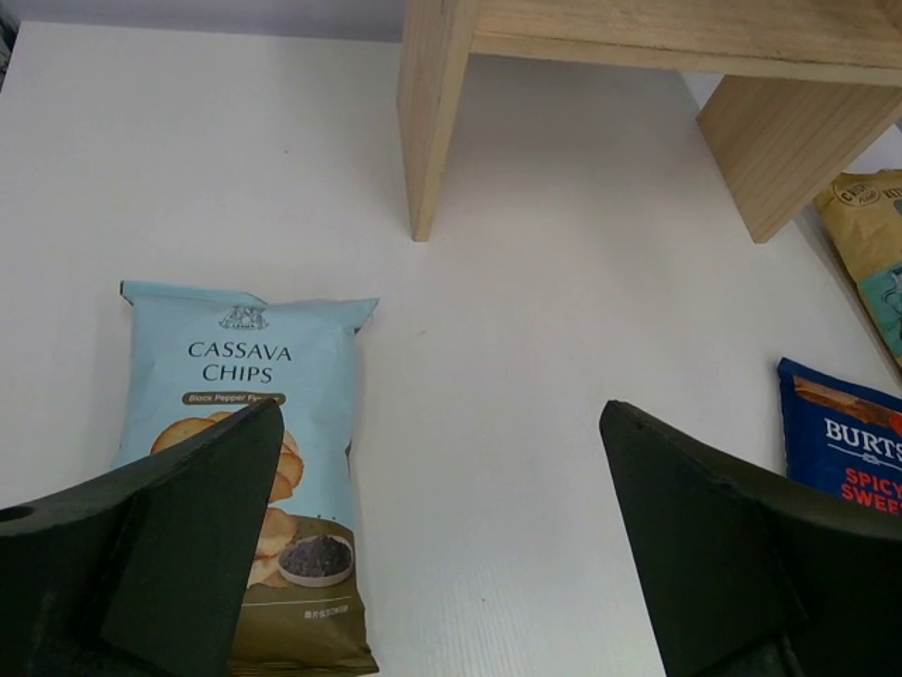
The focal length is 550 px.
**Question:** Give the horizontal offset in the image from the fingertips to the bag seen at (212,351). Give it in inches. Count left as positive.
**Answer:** 6.2

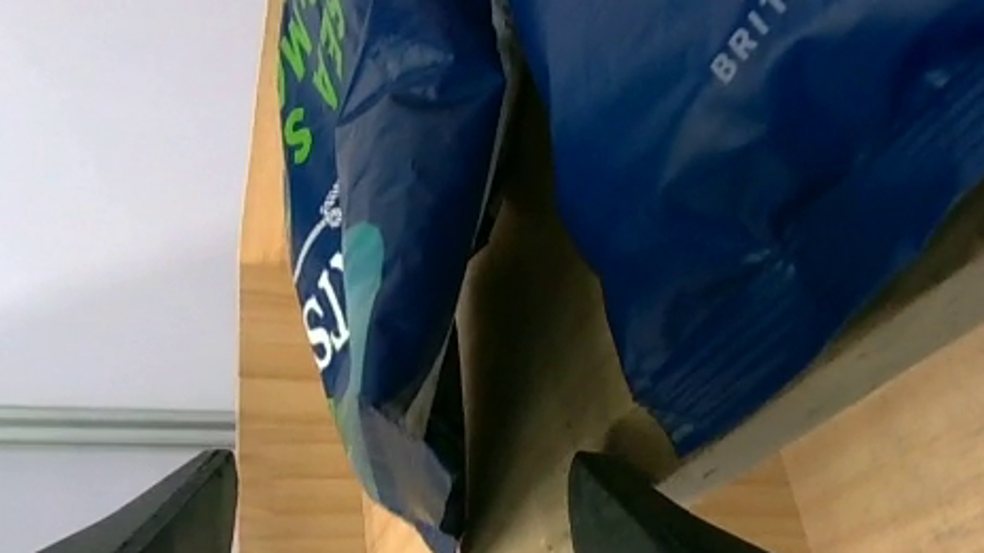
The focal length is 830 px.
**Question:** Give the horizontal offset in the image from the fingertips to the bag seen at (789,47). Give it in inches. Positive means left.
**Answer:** -1.4

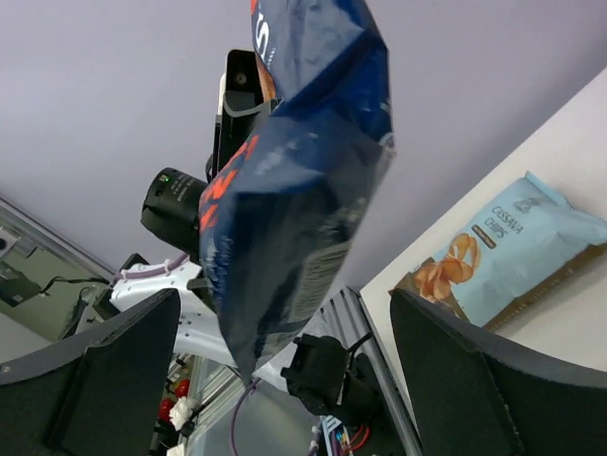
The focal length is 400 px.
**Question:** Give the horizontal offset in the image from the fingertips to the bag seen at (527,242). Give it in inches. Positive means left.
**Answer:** -10.9

